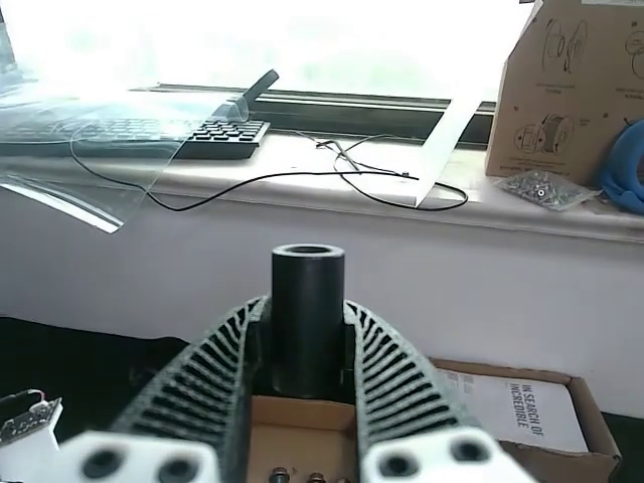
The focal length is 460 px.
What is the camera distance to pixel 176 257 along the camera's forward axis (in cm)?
57.7

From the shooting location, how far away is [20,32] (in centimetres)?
75.2

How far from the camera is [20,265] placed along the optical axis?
25.23 inches

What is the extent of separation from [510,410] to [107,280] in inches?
20.56

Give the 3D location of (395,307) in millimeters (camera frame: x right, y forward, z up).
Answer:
(93, 541, -86)

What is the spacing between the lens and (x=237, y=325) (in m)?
0.120

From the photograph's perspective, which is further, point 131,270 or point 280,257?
point 131,270

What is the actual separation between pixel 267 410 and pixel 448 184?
0.321 metres

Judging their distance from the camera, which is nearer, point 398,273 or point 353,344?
point 353,344

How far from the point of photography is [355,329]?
0.394ft

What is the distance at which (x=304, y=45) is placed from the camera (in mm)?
719

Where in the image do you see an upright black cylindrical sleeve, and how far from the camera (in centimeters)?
[309, 287], 12.1 centimeters

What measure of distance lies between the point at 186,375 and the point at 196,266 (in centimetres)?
49.4

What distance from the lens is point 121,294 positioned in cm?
62.2

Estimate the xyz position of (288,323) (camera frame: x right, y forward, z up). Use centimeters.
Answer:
(-0.8, 12.4, -2.4)

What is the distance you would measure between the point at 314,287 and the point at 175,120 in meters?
0.521

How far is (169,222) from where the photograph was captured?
55.8 cm

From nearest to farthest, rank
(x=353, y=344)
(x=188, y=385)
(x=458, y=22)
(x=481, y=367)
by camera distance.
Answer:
(x=188, y=385) < (x=353, y=344) < (x=481, y=367) < (x=458, y=22)
